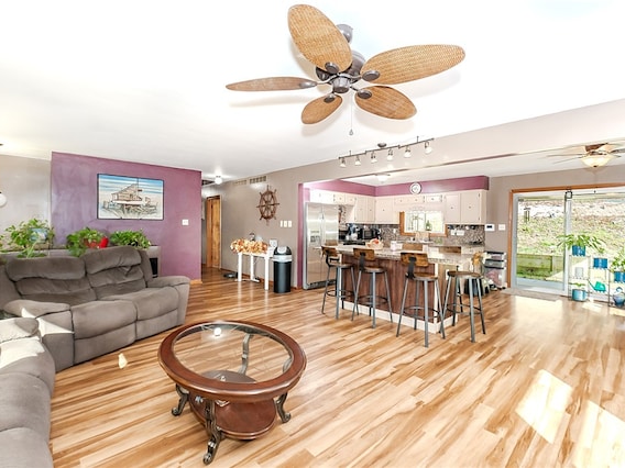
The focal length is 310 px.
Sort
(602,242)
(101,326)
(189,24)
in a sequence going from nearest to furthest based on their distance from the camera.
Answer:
(189,24)
(101,326)
(602,242)

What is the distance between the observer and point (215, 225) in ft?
29.5

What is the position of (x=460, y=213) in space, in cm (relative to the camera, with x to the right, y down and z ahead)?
(315, -43, 640)

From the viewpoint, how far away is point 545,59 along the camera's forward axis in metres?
2.05

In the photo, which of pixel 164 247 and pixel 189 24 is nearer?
pixel 189 24

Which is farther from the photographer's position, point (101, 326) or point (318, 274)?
point (318, 274)

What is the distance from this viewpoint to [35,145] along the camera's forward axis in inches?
192

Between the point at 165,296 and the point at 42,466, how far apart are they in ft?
8.26

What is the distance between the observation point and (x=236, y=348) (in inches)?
96.3

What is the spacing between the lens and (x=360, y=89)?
1.96 meters

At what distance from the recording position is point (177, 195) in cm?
650

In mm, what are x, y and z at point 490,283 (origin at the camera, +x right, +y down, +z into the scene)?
(3601, 1013, 6068)

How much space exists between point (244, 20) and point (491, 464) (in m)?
2.88

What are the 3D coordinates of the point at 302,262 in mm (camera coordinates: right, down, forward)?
(-203, 577, 6336)

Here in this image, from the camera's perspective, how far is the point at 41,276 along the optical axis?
132 inches

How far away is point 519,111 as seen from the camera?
2.92 metres

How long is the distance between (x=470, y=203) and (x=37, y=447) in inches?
268

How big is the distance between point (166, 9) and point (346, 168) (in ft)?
12.0

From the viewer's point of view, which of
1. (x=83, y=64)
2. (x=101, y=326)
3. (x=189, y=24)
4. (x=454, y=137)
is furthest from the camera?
(x=454, y=137)

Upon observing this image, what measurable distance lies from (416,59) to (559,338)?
3801 mm

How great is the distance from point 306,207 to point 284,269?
1327 mm

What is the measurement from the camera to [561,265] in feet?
19.0

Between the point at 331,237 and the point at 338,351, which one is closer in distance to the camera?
the point at 338,351
